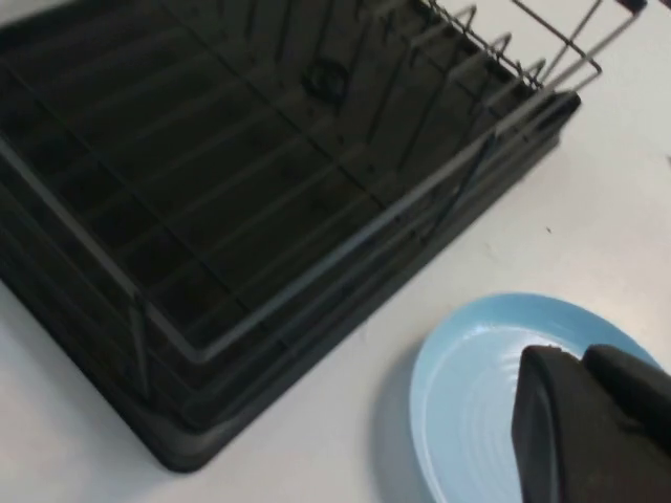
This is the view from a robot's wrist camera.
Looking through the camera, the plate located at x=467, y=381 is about 37.3 cm away.
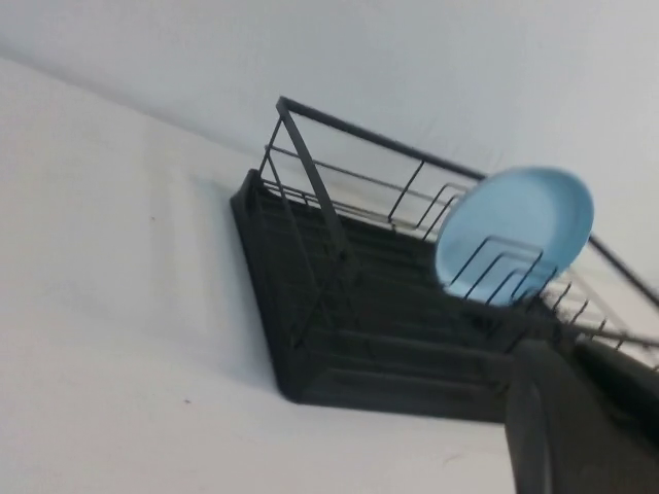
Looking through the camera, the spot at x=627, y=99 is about 82.1 cm away.
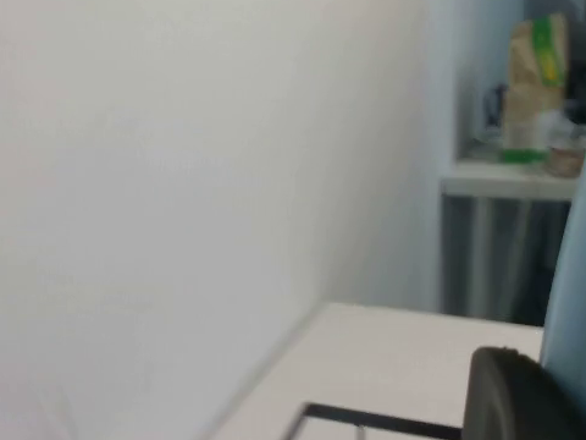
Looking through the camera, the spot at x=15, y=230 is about 39.2 cm away.
